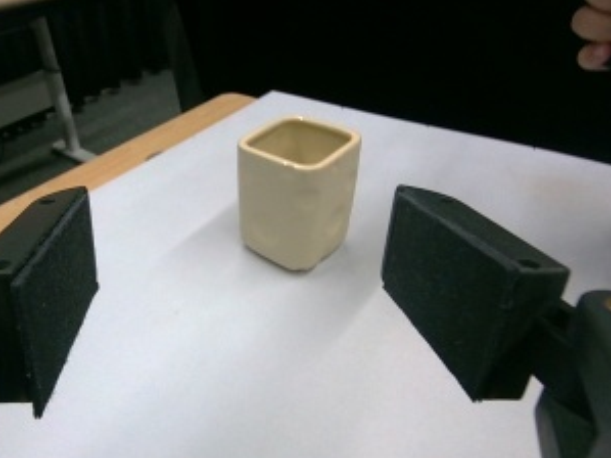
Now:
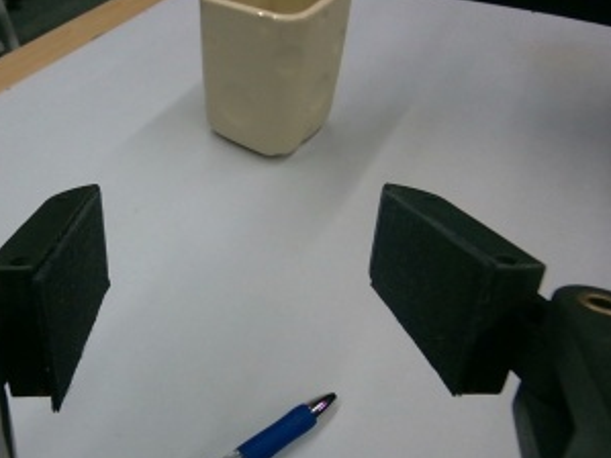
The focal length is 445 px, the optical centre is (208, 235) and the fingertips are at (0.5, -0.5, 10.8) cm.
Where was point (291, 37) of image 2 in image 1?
[309, 182]
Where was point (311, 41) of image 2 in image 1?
[326, 184]
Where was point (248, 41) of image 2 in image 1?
[275, 183]
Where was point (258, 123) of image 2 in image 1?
[283, 243]
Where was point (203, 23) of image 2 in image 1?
[239, 164]
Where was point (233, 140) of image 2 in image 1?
[262, 254]
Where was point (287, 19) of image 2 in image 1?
[305, 168]
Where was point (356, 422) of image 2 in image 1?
out of view
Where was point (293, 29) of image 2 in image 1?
[310, 176]
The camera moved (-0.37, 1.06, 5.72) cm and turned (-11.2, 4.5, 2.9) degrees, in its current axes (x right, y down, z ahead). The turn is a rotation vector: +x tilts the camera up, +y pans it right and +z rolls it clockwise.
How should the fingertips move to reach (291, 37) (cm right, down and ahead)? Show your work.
In image 1: (309, 182)
Lens distortion: small
Corrected for the turn = (309, 182) rotated by (11.2, -4.5, -2.9) degrees = (271, 88)
Parallax in y = 88 - 37 = 51 px
Pixels from centre = 88 - 235 = -147 px
Depth = (focal length * move down - pixels from centre * move ahead) / parallax = (445 * 1.06 - (-147) * 5.72) / 51 = (471.7 - (-840.84)) / 51 = 1312.54 / 51 = 25.7 cm
Right of the camera = (x - centre x) * depth / focal length = (291 - 208) * 25.7 / 445 = 4.8 cm
Down from the camera = (y - centre y) * depth / focal length = (37 - 235) * 25.7 / 445 = -11.4 cm
Offset = (right, down, depth) - fingertips = (4.8, -11.4, 25.7) - (0.5, -0.5, 10.8) = (4.3, -10.9, 14.9) cm
If I closed now, would that point be between the fingertips? no
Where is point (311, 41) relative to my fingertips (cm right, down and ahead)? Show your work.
In image 1: (326, 184)
Lens distortion: small
Corrected for the turn = (326, 184) rotated by (11.2, -4.5, -2.9) degrees = (288, 89)
Parallax in y = 89 - 41 = 48 px
Pixels from centre = 89 - 235 = -146 px
Depth = (focal length * move down - pixels from centre * move ahead) / parallax = (445 * 1.06 - (-146) * 5.72) / 48 = (471.7 - (-835.12)) / 48 = 1306.82 / 48 = 27.2 cm
Right of the camera = (x - centre x) * depth / focal length = (311 - 208) * 27.2 / 445 = 6.3 cm
Down from the camera = (y - centre y) * depth / focal length = (41 - 235) * 27.2 / 445 = -11.9 cm
Offset = (right, down, depth) - fingertips = (6.3, -11.9, 27.2) - (0.5, -0.5, 10.8) = (5.8, -11.4, 16.4) cm
If I closed now, would that point be between the fingertips? no
